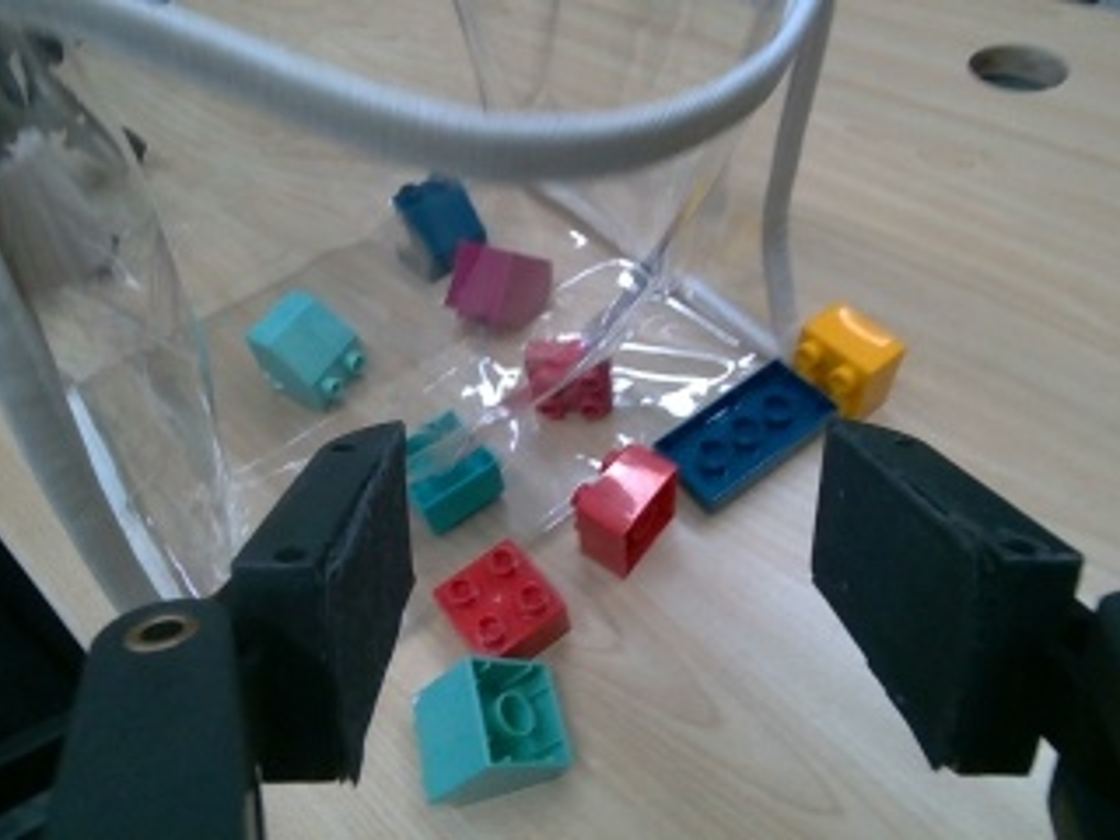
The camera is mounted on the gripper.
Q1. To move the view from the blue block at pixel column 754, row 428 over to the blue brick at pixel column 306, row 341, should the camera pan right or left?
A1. left

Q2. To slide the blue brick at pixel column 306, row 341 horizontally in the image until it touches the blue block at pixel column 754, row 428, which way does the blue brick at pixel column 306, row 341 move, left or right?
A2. right

